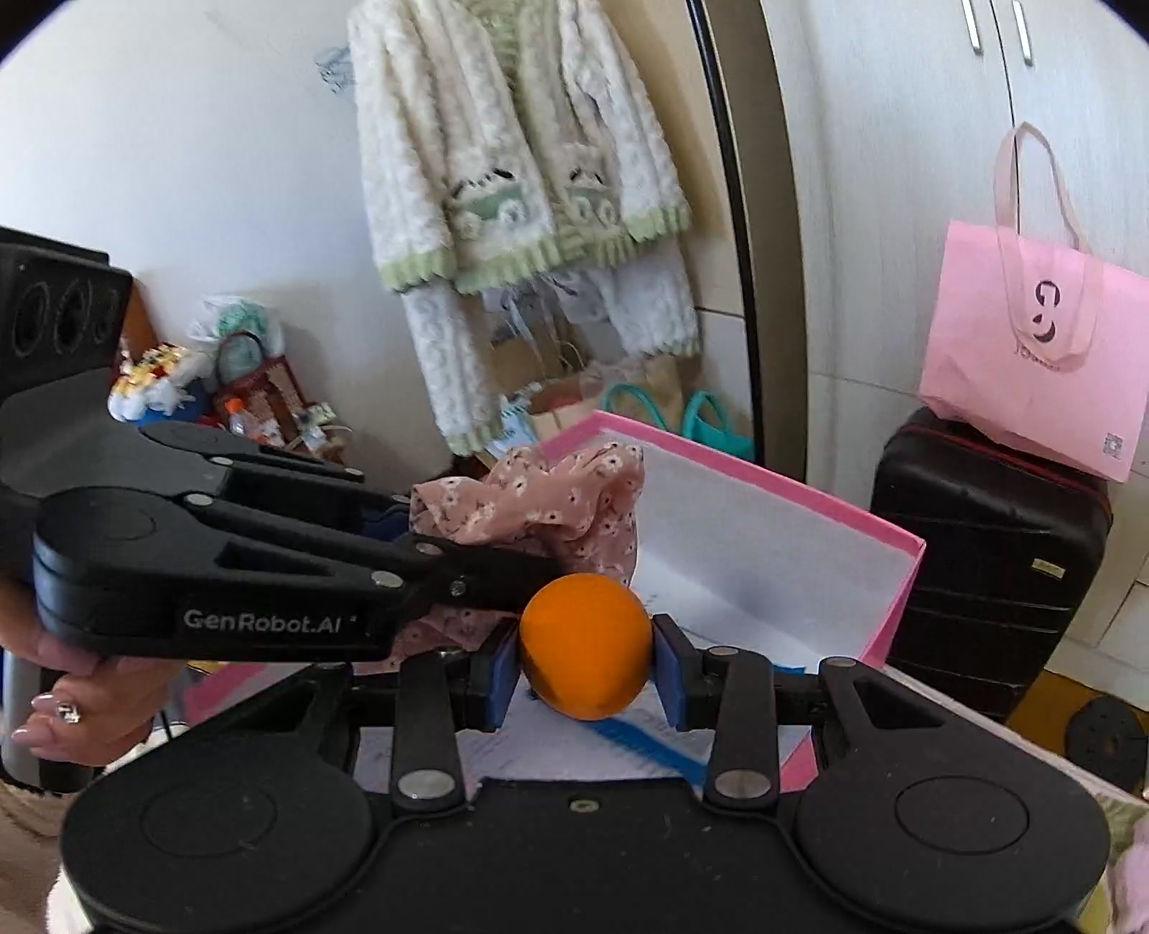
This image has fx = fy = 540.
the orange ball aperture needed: 0.031 m
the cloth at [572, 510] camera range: 0.150 m
